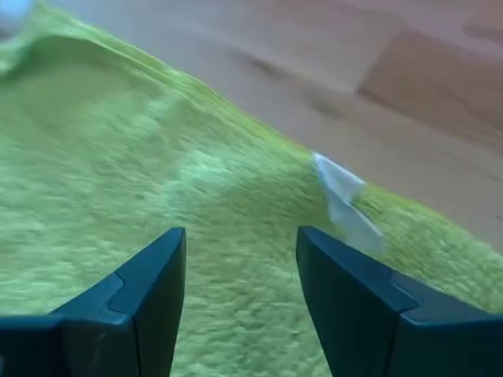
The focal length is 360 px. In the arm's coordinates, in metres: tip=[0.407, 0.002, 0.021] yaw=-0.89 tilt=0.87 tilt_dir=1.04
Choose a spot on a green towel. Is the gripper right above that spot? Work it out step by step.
Green towel: pixel (91, 152)
Where the gripper would land: (266, 261)
Gap right in the image ~ -0.089 m
Gap up in the image ~ 0.065 m
Image right, in the arm's axes = (cos(yaw), sin(yaw)) = (cos(-0.89), sin(-0.89)) = (0.629, -0.777)
Image up, in the arm's axes = (-sin(yaw), cos(yaw)) = (0.777, 0.629)
Move = gap right * image right + gap up * image up = -0.089 * (0.629, -0.777) + 0.065 * (0.777, 0.629) = (-0.005, 0.110) m
New position = tip + move = (0.407, 0.002) + (-0.005, 0.110) = (0.402, 0.112) m
Distance to move = sqrt((-0.005)**2 + 0.110**2) = 0.110 m
Lined up (within 0.02 m)? 0.110 >= 0.02, so no
